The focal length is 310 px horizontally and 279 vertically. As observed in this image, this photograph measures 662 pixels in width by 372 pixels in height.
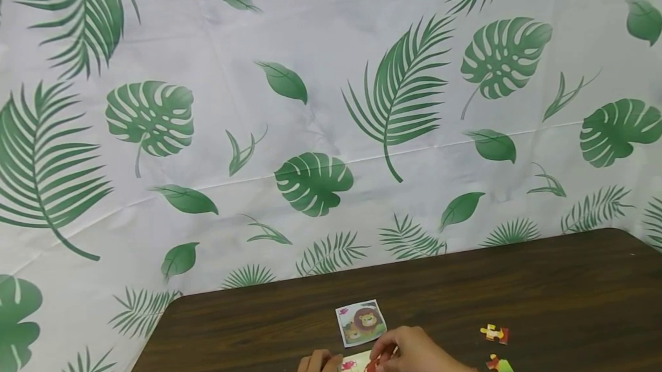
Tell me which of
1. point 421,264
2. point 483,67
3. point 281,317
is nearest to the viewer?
point 483,67

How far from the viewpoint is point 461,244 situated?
2.194 ft

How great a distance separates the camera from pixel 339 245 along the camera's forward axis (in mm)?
662

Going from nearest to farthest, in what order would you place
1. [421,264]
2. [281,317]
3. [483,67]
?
1. [483,67]
2. [281,317]
3. [421,264]

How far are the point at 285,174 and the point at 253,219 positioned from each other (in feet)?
0.415

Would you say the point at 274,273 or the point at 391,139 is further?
the point at 274,273

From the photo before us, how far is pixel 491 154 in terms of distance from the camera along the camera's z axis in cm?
59.0

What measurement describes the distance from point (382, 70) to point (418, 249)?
0.412 metres

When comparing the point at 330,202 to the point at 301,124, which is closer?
the point at 301,124

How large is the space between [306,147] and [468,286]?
1.409ft

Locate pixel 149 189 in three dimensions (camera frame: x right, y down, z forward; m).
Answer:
(-0.328, 0.007, 0.587)

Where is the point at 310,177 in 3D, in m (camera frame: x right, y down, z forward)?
(-0.038, -0.017, 0.600)

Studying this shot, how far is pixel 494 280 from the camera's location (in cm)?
57.8

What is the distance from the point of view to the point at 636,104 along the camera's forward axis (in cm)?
55.9

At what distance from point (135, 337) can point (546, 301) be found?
29.45 inches

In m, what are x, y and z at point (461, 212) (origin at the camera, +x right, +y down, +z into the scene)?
(0.279, 0.062, 0.640)

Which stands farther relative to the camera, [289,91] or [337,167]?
[337,167]

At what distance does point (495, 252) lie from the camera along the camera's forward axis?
65.6 centimetres

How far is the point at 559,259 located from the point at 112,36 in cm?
89.3

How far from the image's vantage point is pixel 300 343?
521 mm

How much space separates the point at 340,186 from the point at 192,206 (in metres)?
0.288

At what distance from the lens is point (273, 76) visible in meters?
0.520

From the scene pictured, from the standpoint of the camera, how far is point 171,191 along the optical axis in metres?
0.595
